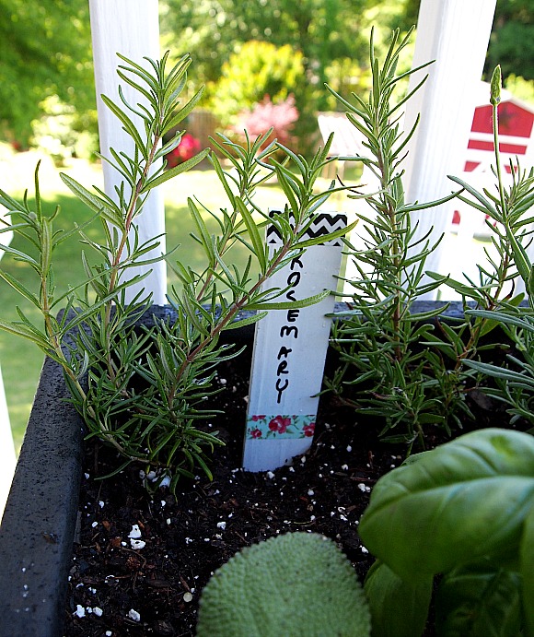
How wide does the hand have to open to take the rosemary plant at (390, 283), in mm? 82 millimetres
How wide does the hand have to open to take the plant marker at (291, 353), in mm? 36 millimetres
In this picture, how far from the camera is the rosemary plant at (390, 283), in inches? 18.0 inches
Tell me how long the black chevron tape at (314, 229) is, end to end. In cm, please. 3.7 centimetres
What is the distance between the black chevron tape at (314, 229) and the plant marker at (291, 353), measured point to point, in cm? 6.8 centimetres
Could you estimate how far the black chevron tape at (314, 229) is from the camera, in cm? 45.2 centimetres
